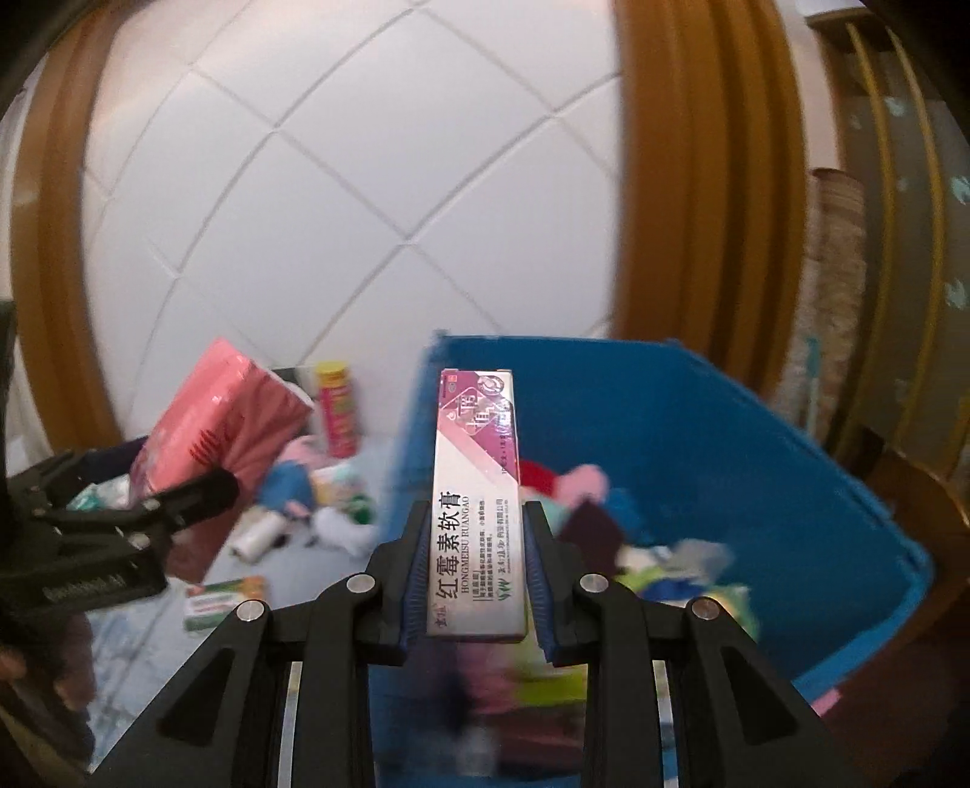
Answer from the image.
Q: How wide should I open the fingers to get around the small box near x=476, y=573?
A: About 30 millimetres.
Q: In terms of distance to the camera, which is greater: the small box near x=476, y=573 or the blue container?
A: The blue container.
